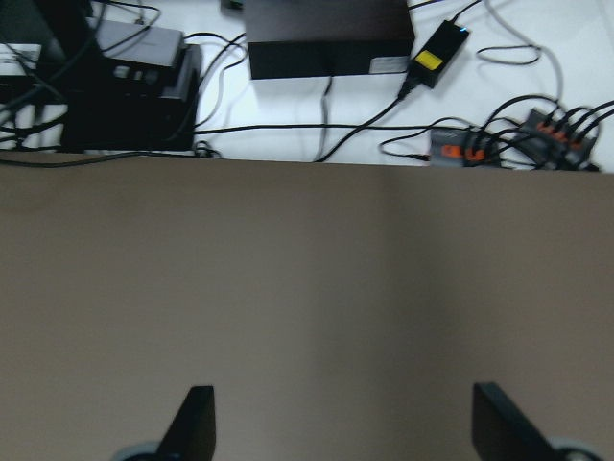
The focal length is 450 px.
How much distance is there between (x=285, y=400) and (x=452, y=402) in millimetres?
153

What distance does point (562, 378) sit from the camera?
1.451ft

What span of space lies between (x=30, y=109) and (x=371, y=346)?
0.504 m

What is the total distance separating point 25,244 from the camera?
1.270 feet

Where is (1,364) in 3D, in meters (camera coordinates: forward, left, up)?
(0.341, 0.235, -0.101)

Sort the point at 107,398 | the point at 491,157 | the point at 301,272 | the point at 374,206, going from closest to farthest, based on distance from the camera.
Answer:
1. the point at 107,398
2. the point at 301,272
3. the point at 374,206
4. the point at 491,157

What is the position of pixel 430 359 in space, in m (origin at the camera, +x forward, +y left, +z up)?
(0.421, -0.116, -0.120)

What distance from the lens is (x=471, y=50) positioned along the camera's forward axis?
708 mm

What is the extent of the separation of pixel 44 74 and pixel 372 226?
431 millimetres

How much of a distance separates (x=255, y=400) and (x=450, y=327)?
0.202 m

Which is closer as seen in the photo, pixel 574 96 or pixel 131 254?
pixel 131 254

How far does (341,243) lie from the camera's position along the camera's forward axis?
45.5 centimetres

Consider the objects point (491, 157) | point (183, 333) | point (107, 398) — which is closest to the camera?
point (107, 398)

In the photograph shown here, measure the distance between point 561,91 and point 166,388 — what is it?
72.3 cm

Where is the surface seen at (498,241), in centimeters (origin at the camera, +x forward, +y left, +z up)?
(49.3, -21.1, -1.0)

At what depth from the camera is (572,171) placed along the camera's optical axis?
55.2cm

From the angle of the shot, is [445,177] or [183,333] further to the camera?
[445,177]

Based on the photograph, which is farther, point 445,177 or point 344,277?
point 445,177

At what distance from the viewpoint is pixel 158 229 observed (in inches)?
16.64

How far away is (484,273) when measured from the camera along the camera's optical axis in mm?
475

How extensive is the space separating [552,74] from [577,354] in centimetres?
48.5

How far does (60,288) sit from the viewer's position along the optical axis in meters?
0.378

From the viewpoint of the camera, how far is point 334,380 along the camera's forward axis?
39.1cm
